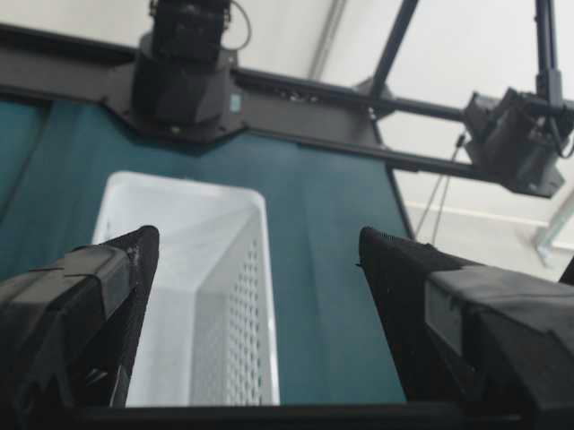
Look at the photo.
> Need to know if the basket seen at (193, 296) is further from the camera than the surface at (471, 22).
A) No B) Yes
A) No
> How much distance separates the camera from the surface at (261, 73)?
A) 37.1 inches B) 16.9 inches
A) 37.1 inches
> I want to know how far the surface at (316, 242) is from the camera.
A) 48.0 inches B) 27.4 inches C) 15.6 inches
B) 27.4 inches
> the depth at the surface at (264, 351)?
A) 16.4 inches B) 7.7 inches
A) 16.4 inches
> The surface at (560, 244) and the surface at (239, 40): which one is nearer to the camera?
A) the surface at (560, 244) B) the surface at (239, 40)
B) the surface at (239, 40)
> Please compute the straight-line distance between the basket seen at (193, 296) and the surface at (471, 22).
A) 47.9 inches B) 98.8 inches C) 203.7 inches D) 420.0 inches
A) 47.9 inches
> Under 40 inches from the camera, the surface at (143, 366)?
A) No B) Yes
B) Yes
> Give the 3D distance separating the surface at (261, 73) and the surface at (316, 242).
A) 14.6 inches B) 21.3 inches
A) 14.6 inches
